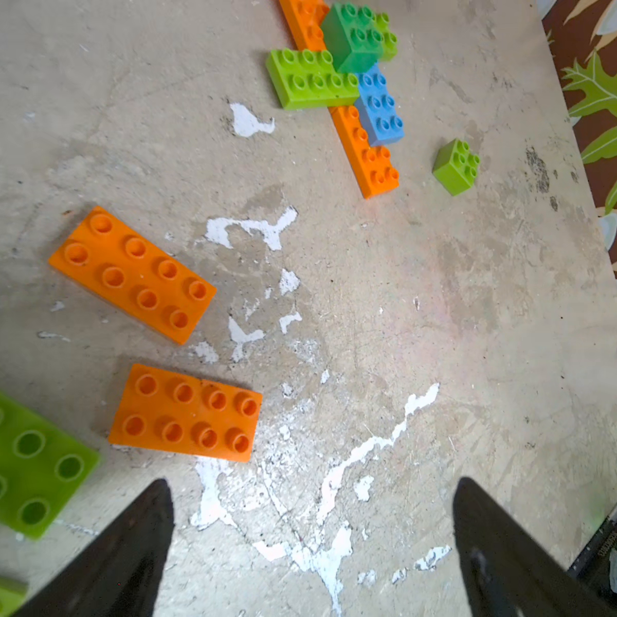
The depth at the orange brick @ column 106, row 255 is 0.153 m.
To grasp the orange brick @ column 106, row 255, the gripper must open about 0.031 m.
